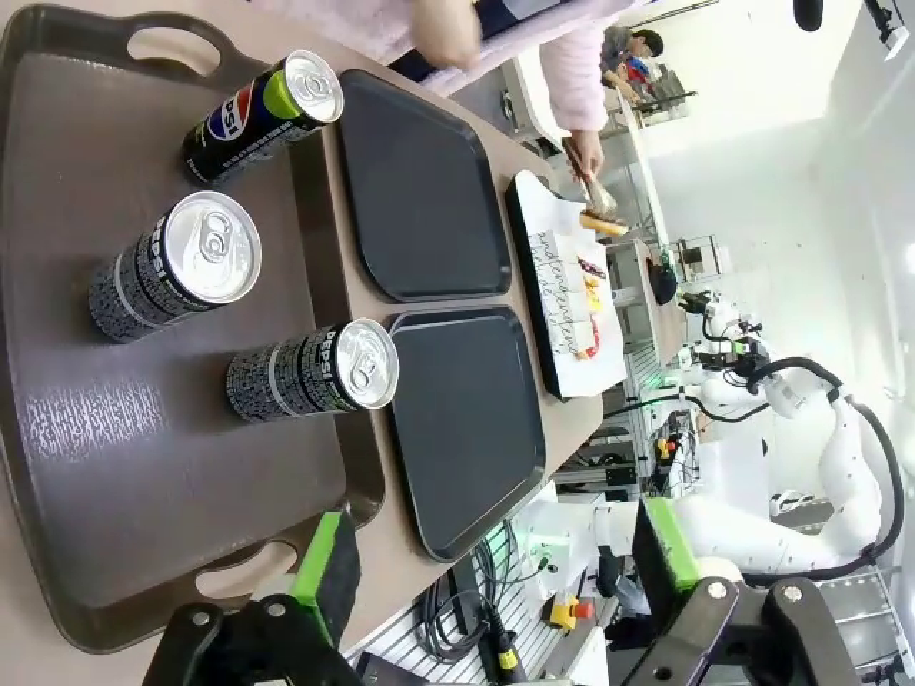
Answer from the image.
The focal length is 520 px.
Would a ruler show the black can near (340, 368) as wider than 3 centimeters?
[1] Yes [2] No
[1] Yes
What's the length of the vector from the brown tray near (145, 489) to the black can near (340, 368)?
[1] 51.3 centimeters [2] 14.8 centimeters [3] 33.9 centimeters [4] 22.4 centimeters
[2] 14.8 centimeters
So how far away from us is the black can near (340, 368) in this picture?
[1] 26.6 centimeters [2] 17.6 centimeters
[1] 26.6 centimeters
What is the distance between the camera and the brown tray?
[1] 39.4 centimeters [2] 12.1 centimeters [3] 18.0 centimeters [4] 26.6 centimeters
[4] 26.6 centimeters
